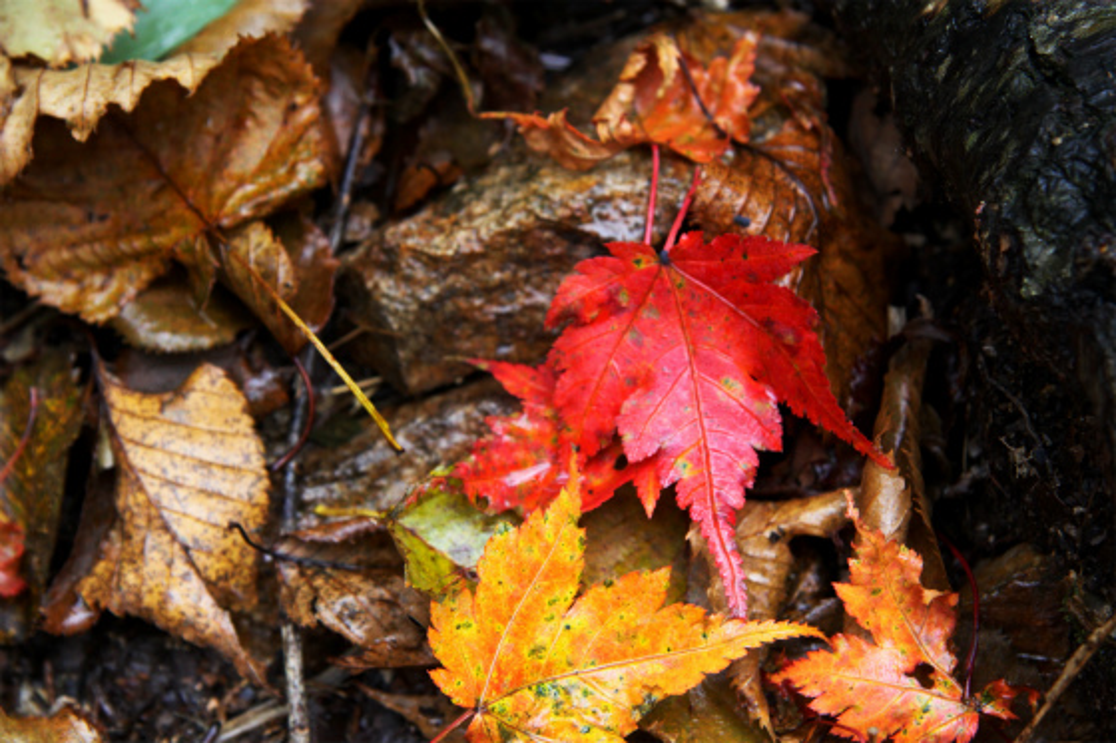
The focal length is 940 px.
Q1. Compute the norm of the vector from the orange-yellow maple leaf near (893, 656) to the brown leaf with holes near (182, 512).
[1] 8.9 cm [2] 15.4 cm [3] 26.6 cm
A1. 2

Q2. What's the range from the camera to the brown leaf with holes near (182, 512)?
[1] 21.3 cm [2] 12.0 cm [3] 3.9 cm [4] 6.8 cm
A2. 1

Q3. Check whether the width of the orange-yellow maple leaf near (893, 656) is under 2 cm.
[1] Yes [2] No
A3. 2

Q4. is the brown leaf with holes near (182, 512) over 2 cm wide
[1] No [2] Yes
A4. 2

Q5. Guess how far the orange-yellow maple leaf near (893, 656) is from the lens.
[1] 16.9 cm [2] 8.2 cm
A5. 1

